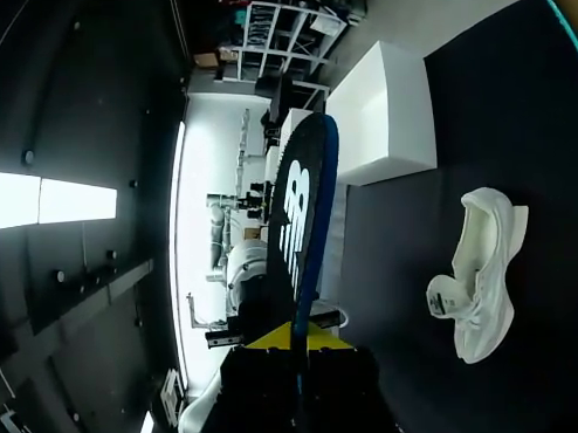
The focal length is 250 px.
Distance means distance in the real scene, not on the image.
Going straight from pixel <335, 215> to pixel <96, 239> covers 3.59 m.
The distance between the lens and pixel <233, 41> is 3.04 m.
Pixel <392, 387> appears at a camera distance of 0.51 m.
